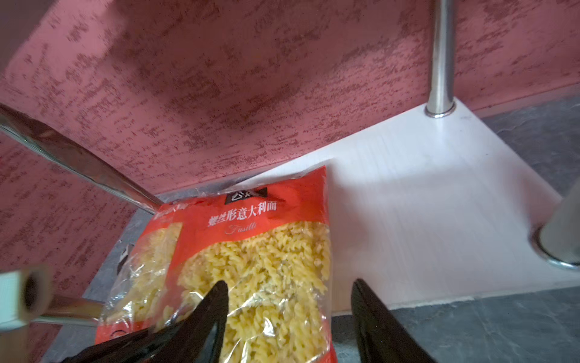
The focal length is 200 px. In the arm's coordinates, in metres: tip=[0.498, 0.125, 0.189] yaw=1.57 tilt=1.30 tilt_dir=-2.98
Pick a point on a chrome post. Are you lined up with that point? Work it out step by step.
Chrome post: pixel (47, 140)
Where the gripper would land, going straight down: (353, 334)
Error right in the image ≈ -0.294 m
Error up in the image ≈ 0.188 m
Image right, in the arm's axes = (cos(yaw), sin(yaw)) = (cos(1.57), sin(1.57)) = (0.001, 1.000)
Image up, in the arm's axes = (-sin(yaw), cos(yaw)) = (-1.000, 0.001)
Move = error right * image right + error up * image up = -0.294 * (0.001, 1.000) + 0.188 * (-1.000, 0.001) = (-0.188, -0.294) m
New position = tip + move = (0.498, 0.125) + (-0.188, -0.294) = (0.310, -0.169) m
Length of the move = sqrt((-0.188)^2 + (-0.294)^2) = 0.349 m
Lined up (within 0.02 m)? 0.349 >= 0.02, so no
